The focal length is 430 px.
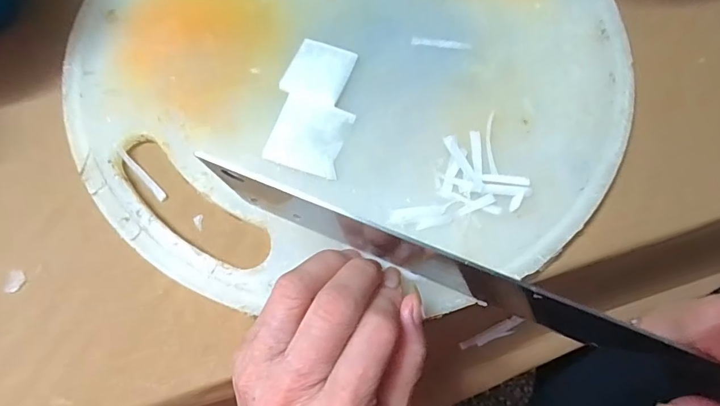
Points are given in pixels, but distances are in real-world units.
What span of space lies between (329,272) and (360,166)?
7.6 cm

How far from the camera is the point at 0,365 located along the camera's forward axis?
0.217 m

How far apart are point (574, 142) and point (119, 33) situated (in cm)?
29.0

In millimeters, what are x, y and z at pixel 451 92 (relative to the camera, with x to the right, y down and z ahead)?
(56, -67, 263)

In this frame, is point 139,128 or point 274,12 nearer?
point 139,128

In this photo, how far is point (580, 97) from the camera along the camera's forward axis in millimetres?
264

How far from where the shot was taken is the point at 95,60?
0.885ft

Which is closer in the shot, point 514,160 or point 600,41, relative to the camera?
point 514,160

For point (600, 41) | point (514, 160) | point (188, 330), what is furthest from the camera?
point (600, 41)

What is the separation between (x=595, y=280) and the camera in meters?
0.374

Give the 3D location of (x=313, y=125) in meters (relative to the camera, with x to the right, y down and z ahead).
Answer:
(-0.027, -0.045, 0.253)

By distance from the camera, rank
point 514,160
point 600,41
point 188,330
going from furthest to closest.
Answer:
1. point 600,41
2. point 514,160
3. point 188,330

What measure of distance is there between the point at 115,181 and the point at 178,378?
0.372 ft

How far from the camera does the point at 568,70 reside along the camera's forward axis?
0.269 metres

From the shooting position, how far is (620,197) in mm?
248

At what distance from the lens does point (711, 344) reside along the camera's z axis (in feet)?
0.409

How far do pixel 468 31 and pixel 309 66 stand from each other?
0.346 ft

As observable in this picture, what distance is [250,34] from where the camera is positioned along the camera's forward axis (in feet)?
0.913

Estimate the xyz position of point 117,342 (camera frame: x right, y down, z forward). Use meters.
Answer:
(-0.125, 0.071, 0.222)

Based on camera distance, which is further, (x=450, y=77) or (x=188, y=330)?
(x=450, y=77)

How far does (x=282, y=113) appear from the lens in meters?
0.255

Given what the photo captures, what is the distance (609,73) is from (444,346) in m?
0.221

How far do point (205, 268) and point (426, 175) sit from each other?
0.424 feet
